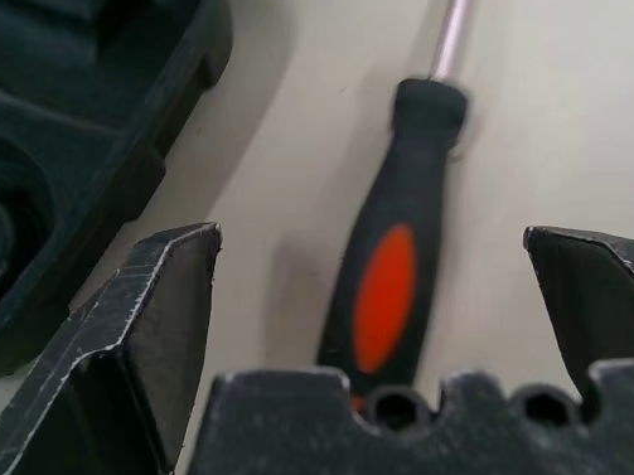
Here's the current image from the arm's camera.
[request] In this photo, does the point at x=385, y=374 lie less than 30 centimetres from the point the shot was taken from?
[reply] Yes.
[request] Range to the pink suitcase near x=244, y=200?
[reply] I can't find the pink suitcase in this picture.
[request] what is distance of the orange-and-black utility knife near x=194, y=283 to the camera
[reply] I don't see an orange-and-black utility knife.
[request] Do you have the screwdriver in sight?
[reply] Yes.
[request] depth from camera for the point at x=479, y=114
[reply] The point at x=479, y=114 has a depth from the camera of 13.9 centimetres.
